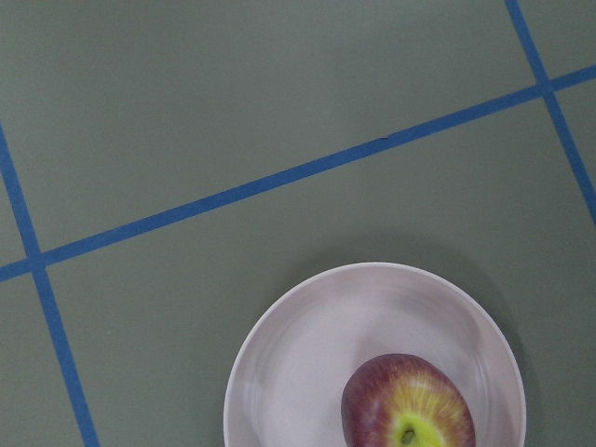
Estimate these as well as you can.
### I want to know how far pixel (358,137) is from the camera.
325 millimeters

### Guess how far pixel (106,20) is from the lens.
324 millimeters

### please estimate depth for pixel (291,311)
296 millimeters

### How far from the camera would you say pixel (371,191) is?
322 millimeters

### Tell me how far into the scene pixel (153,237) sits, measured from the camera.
313 millimeters

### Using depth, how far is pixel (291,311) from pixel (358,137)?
138 millimeters

